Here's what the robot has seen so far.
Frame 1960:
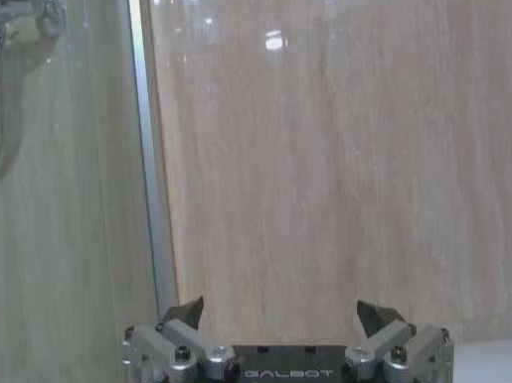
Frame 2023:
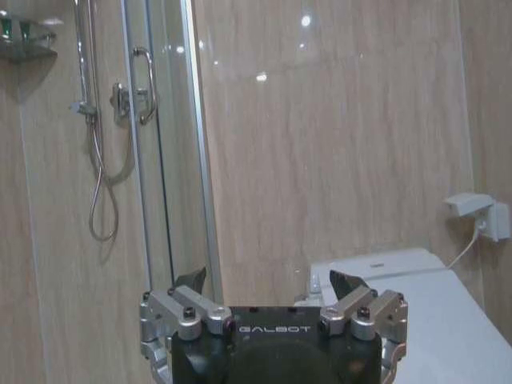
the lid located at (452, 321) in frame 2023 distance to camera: 23.1 in
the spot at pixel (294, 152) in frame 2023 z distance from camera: 40.8 in
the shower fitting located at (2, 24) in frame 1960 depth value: 21.2 in
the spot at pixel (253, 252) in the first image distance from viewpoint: 25.0 in
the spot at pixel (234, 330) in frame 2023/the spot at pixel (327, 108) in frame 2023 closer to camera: the spot at pixel (234, 330) in frame 2023
